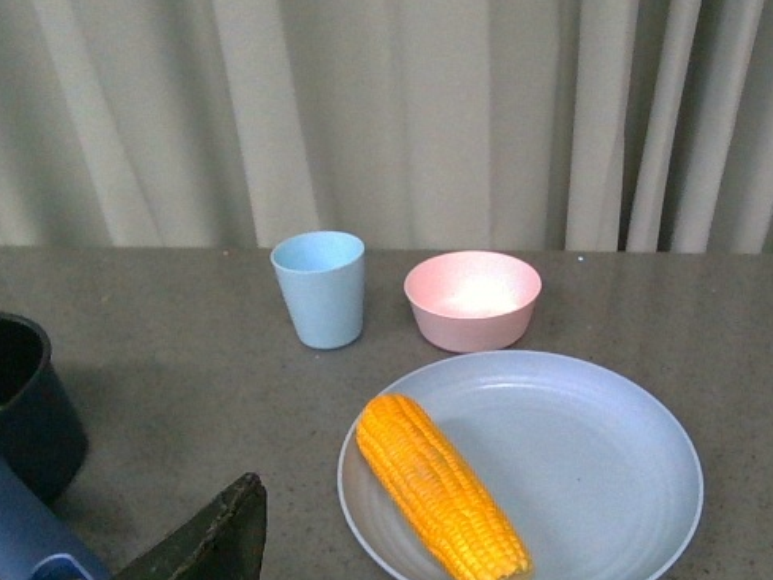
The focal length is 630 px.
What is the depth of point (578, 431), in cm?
45.3
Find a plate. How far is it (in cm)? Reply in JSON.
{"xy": [590, 466], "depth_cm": 42.5}
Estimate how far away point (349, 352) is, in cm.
54.7
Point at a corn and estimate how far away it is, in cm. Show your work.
Position in the image: (437, 493)
Edge pixels: (410, 523), (476, 476)
Apparent size = √((476 - 410)² + (523 - 476)²) = 81 px
Physical size ≈ 4.5 cm
Depth = focal length · physical size / apparent size = 630 · 4.5 / 81 = 35.0 cm
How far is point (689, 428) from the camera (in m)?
0.462
